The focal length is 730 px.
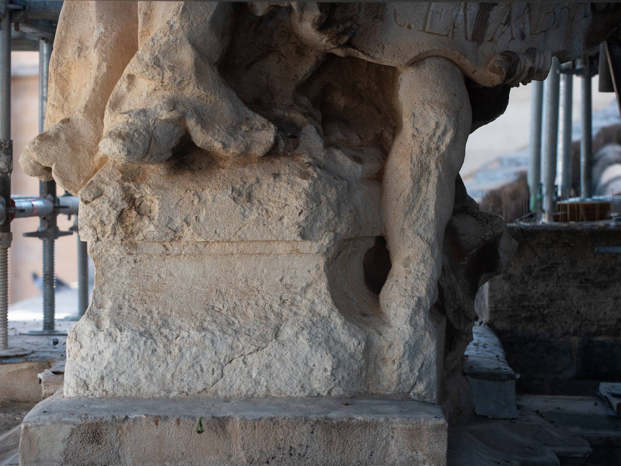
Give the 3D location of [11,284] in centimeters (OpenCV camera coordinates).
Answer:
(-632, 109, 1540)

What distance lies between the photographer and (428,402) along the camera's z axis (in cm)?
261

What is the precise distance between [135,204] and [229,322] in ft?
1.72

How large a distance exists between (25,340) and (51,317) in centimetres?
38

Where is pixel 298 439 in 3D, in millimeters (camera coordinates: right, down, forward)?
(-37, 658, 2320)

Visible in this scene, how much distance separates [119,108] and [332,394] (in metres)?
1.23

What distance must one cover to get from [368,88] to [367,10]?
470 mm

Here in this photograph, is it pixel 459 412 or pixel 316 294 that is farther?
pixel 459 412

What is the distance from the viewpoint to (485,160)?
51.0ft

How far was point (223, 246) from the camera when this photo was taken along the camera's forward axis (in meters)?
2.58

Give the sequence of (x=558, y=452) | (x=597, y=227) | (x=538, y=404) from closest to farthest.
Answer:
(x=558, y=452) → (x=538, y=404) → (x=597, y=227)

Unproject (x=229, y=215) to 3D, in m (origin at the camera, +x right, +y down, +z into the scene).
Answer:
(-0.28, -0.06, 2.52)

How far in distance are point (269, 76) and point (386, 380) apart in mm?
1249

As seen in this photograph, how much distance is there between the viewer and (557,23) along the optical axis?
2.94 metres

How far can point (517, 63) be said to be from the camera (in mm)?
2828

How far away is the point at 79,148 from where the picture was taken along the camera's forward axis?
2.67 meters

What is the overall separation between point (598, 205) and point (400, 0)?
5.26 m

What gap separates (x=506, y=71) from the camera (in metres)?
2.80

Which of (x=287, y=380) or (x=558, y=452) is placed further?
(x=558, y=452)

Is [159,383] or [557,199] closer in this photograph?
[159,383]

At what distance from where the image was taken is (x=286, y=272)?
261 centimetres

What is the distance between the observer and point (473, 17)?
277 centimetres

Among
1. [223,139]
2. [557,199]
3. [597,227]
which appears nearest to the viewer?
[223,139]
